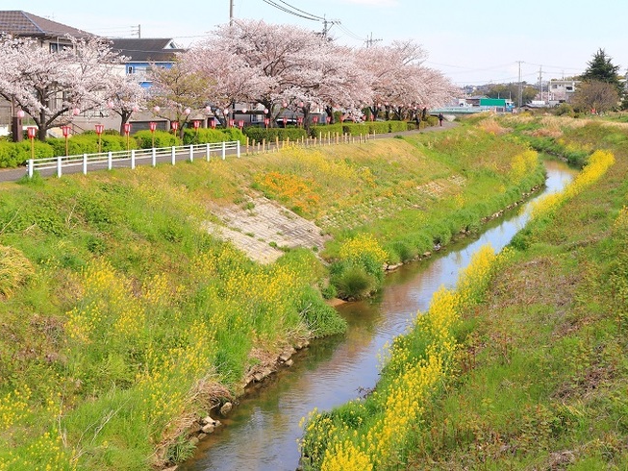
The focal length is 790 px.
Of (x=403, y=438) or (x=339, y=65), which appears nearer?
(x=403, y=438)

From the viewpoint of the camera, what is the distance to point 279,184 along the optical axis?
35353mm

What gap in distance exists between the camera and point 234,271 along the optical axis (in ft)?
75.4

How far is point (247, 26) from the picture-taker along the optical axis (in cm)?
5249

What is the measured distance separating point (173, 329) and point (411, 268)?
558 inches

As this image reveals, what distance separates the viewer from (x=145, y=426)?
46.5 feet

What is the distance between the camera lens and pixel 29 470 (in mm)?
11883

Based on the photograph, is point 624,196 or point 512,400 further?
point 624,196

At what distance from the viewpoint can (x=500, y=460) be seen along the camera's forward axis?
36.5 ft

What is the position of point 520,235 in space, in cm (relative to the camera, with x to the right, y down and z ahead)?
(780, -2, 2974)

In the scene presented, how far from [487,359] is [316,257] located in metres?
14.0

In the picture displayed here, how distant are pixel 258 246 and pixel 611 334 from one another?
49.3 ft

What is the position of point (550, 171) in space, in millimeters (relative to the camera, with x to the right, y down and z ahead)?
(19048, -5149, 63428)

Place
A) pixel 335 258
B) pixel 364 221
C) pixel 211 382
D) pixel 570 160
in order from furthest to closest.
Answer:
1. pixel 570 160
2. pixel 364 221
3. pixel 335 258
4. pixel 211 382

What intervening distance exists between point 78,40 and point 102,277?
35.6 meters

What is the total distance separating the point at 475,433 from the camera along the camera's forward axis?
12119 millimetres

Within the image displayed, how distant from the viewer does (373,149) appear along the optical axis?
5332cm

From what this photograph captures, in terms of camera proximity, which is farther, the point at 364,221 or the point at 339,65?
the point at 339,65

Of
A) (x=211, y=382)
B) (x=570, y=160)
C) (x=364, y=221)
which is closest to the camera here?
(x=211, y=382)

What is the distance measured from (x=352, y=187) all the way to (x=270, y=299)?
20503mm

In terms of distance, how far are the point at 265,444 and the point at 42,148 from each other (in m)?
18.2

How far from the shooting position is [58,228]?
20834mm

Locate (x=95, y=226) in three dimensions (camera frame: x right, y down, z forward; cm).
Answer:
(-609, -25, 2203)
